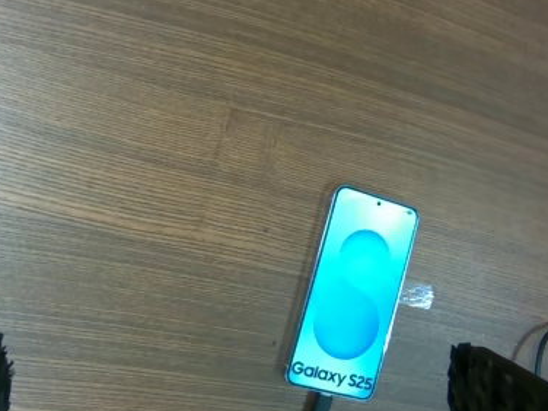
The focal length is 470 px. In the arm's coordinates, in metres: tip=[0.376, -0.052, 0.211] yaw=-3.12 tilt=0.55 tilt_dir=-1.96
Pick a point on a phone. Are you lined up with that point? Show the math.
Phone: at (372, 223)
Where the gripper would land: (157, 264)
Gap right in the picture ≈ 0.155 m
Gap up in the picture ≈ 0.029 m
Picture right, in the arm's axes = (cos(yaw), sin(yaw)) = (cos(-3.12), sin(-3.12)) = (-1.000, -0.022)
Picture up, in the arm's axes = (-sin(yaw), cos(yaw)) = (0.022, -1.000)
Move = gap right × picture right + gap up × picture up = 0.155 × (-1.000, -0.022) + 0.029 × (0.022, -1.000) = (-0.154, -0.032) m
Goal = tip + move = (0.376, -0.052) + (-0.154, -0.032) = (0.222, -0.084) m
Distance to move = √((-0.154)² + (-0.032)²) = 0.157 m
Lined up (within 0.02 m)? 0.157 ≥ 0.02, so no
